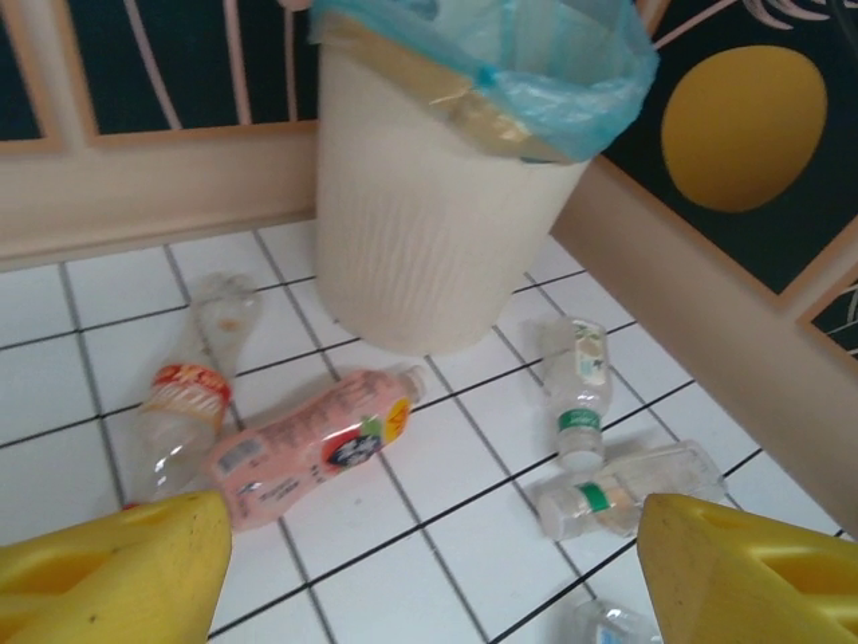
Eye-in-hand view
1. In this wrist camera shot, should the green-label bottle at (575,388) be moved to the right or to the left to line up with the gripper?
left
2. If the robot picked up the red label at (189,403), which horizontal direction would it need to carry it to reach the bin at (429,227)?
right
3. Moving the green-label bottle at (575,388) horizontally to reach the pink bottle at (315,443): right or left?
left
4. Should the bin at (429,227) go down or up in the frame in order to reach the green-label bottle at (575,388)?
down
